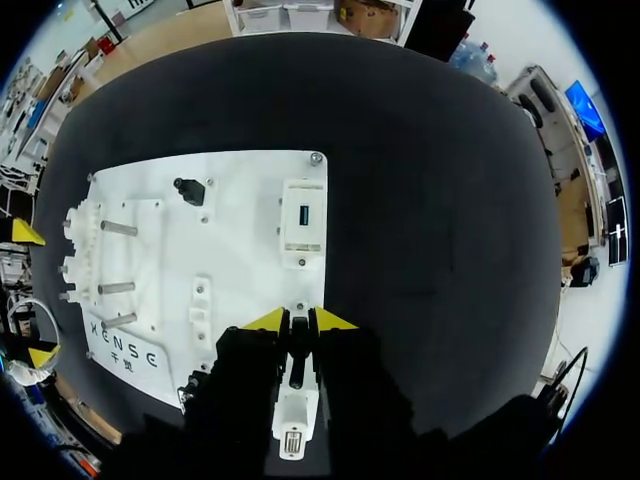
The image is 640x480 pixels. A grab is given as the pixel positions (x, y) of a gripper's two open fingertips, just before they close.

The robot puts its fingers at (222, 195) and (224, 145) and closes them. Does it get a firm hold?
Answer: No

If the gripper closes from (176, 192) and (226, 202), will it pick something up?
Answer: Yes

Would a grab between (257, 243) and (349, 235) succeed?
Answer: Yes

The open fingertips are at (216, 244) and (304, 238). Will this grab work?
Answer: No

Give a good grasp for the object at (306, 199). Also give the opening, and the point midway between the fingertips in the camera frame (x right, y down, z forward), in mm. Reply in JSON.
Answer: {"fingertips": [[268, 220], [339, 221]], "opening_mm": 50, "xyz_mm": [-4, -9, 149]}

